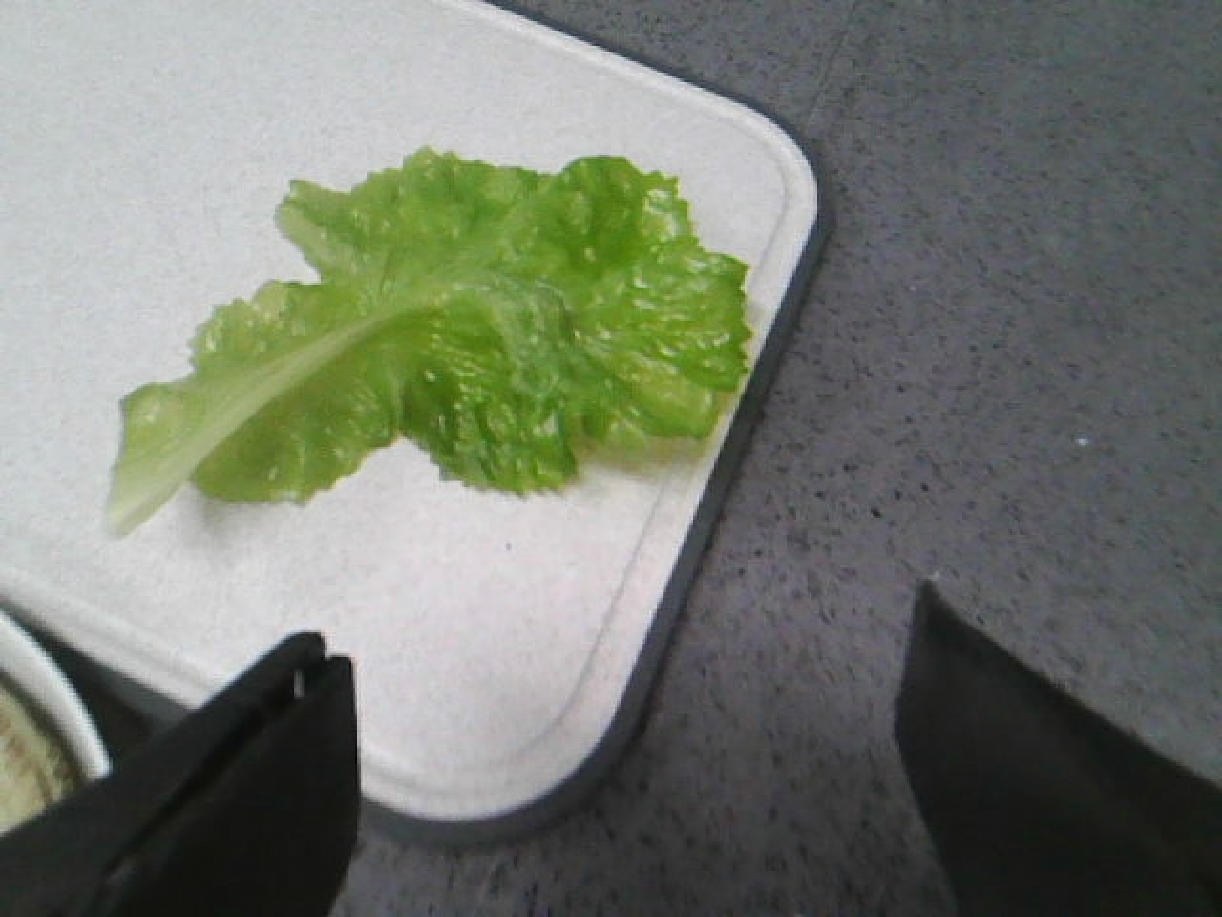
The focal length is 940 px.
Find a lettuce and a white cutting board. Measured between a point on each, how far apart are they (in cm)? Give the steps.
Lettuce: at (510, 319), depth: about 23.0 cm
White cutting board: at (489, 616), depth: about 22.0 cm
Gap in the image plane: about 7.1 cm
Depth gap = 23.0 - 22.0 = 1.0 cm
Straight-line distance = sqrt(gap in the image plane^2 + depth gap^2) = sqrt(7.1^2 + 1.0^2) = 7.2 cm
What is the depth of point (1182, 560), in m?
0.259
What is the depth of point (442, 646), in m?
0.215
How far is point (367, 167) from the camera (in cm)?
28.0
